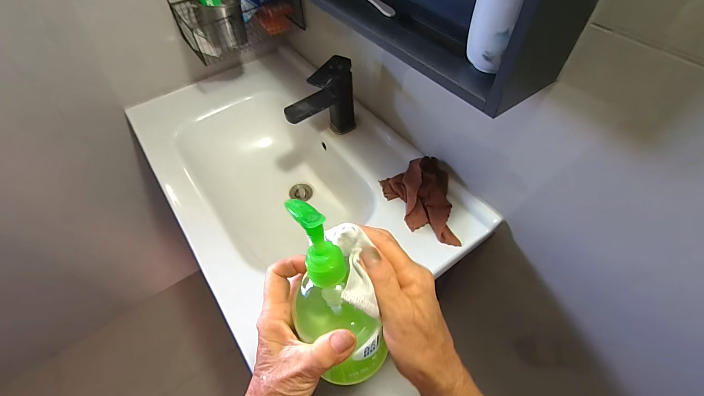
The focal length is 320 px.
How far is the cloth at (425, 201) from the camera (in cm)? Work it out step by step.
Endpoints: (408, 165), (461, 246)
Actual size ≈ 18.0 cm
Size in the image = √((461 − 408)² + (246 − 165)²) = 97 px
Depth = focal length × actual size ÷ size in the image = 320 × 18.0 ÷ 97 = 59.4 cm
